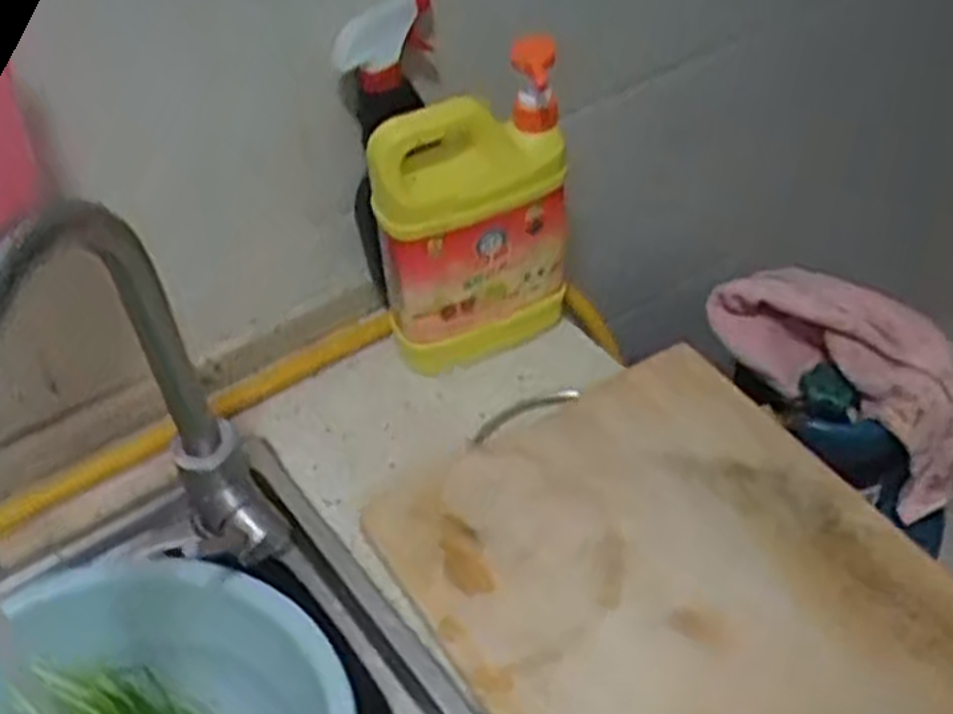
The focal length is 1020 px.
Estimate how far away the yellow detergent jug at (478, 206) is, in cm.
78.6
